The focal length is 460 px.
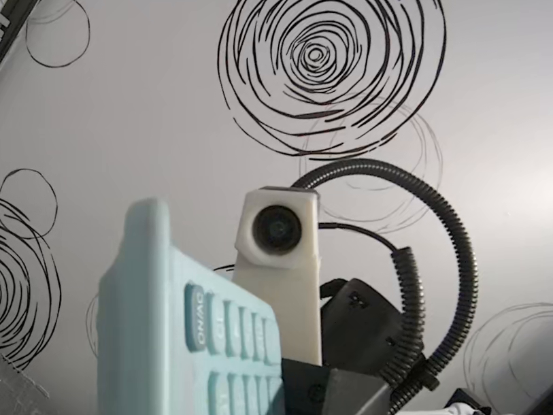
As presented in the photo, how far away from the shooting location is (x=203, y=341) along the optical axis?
11.5 centimetres

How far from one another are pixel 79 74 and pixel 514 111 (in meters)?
0.662

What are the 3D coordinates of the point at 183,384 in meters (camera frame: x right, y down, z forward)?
(-0.021, 0.038, 0.100)

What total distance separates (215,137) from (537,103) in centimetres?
45.0

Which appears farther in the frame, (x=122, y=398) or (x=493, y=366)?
(x=493, y=366)

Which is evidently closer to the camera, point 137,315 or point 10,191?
point 137,315

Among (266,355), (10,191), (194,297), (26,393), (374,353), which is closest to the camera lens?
(194,297)

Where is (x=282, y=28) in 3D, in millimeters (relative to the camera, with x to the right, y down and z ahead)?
(-2, -257, 773)

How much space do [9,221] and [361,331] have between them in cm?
68.6

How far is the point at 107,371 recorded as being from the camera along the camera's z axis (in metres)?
0.090

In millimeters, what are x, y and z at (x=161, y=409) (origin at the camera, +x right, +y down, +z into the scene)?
(-22, 36, 82)

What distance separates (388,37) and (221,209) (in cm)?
33.9

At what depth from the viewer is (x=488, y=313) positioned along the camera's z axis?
780 mm

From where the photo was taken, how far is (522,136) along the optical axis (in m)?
0.790

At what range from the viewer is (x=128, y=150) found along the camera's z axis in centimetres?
74.9

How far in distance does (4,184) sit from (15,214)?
0.182ft

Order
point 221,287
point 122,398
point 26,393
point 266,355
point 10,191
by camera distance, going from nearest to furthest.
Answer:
point 122,398
point 221,287
point 266,355
point 26,393
point 10,191

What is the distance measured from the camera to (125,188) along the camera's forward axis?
0.747 m

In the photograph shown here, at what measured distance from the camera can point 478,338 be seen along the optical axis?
2.556 ft

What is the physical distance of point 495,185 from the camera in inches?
30.98

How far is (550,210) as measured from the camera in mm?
791

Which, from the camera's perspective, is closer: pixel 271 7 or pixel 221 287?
pixel 221 287

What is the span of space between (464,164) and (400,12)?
23.0 centimetres
